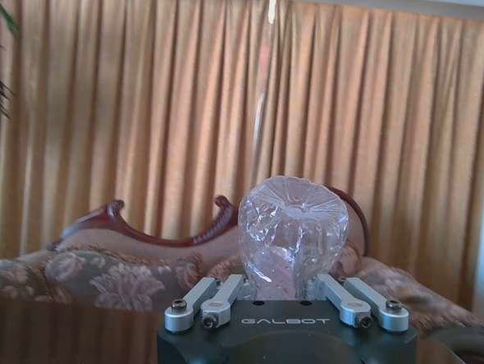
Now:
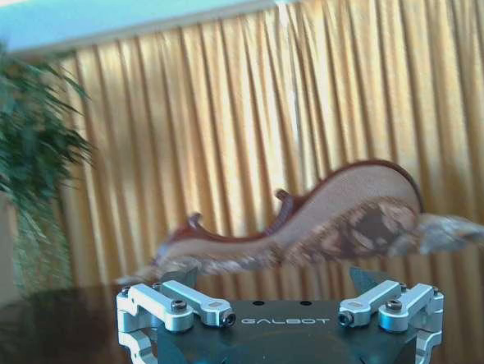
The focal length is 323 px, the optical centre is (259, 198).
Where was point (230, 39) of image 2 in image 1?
[208, 19]
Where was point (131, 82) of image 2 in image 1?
[83, 31]
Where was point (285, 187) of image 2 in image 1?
[229, 194]
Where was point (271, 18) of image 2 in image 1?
[258, 9]
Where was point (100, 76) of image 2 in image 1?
[46, 12]
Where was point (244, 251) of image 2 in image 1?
[162, 257]
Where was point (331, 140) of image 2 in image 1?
[290, 155]
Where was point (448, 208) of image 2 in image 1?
[391, 254]
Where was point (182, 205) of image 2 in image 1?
[112, 186]
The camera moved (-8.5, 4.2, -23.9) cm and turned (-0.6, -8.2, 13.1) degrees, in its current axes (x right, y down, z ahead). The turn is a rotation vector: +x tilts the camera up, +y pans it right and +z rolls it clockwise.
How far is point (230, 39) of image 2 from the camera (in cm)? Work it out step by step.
In image 1: (208, 19)
Lens distortion: small
Without the rotation = (208, 19) rotated by (0.6, 8.2, -13.1) degrees = (215, 29)
Shift in x = 215 - 230 = -15 px
Pixels from centre = 215 - 259 = -44 px
Depth = (focal length * move right - pixels from centre * move ahead) / shift = (323 * (-8.5) - (-44) * (-23.9)) / (-15) = (-2745.5 - 1051.6) / (-15) = -3797.1 / (-15) = 253.1 cm
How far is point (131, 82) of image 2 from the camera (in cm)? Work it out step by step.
In image 1: (83, 31)
Lens distortion: small
Without the rotation = (83, 31) rotated by (0.6, 8.2, -13.1) degrees = (107, 75)
Shift in x = 107 - 131 = -24 px
Pixels from centre = 107 - 259 = -152 px
Depth = (focal length * move right - pixels from centre * move ahead) / shift = (323 * (-8.5) - (-152) * (-23.9)) / (-24) = (-2745.5 - 3632.8) / (-24) = -6378.3 / (-24) = 265.8 cm
